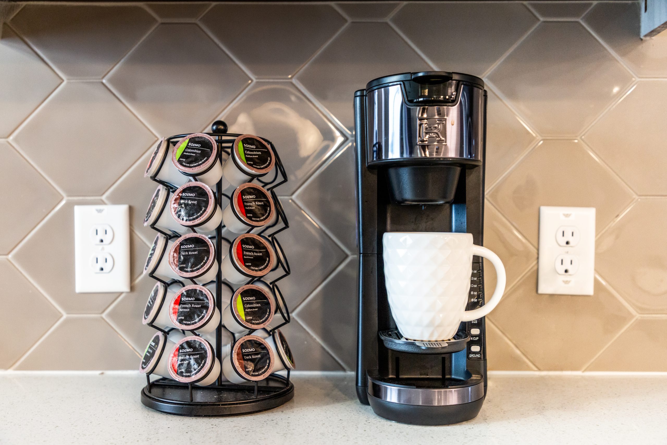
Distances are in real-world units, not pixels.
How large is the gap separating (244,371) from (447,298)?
0.27 m

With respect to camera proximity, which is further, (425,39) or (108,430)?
(425,39)

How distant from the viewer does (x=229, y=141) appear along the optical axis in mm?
667

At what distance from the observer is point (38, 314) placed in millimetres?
799

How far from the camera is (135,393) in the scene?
69 centimetres

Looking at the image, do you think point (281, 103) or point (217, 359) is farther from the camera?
point (281, 103)

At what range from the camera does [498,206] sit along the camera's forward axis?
0.79 m

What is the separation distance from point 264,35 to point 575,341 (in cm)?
73

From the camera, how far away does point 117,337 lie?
798mm

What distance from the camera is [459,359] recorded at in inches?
24.0

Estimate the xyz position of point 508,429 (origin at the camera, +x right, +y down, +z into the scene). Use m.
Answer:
(0.21, 0.25, 0.57)

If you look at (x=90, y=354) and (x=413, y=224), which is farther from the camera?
(x=90, y=354)

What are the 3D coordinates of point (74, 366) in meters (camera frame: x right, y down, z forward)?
(-0.44, 0.24, 0.80)

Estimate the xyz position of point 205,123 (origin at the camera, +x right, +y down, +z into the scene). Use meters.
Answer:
(-0.22, -0.17, 0.79)

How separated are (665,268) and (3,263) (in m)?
1.11

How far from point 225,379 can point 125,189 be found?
36 centimetres

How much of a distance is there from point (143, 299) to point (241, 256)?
0.95ft

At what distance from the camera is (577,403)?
656 mm

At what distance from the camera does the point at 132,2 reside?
0.80 metres

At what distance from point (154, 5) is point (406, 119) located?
0.53 m

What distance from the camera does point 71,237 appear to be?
31.4 inches
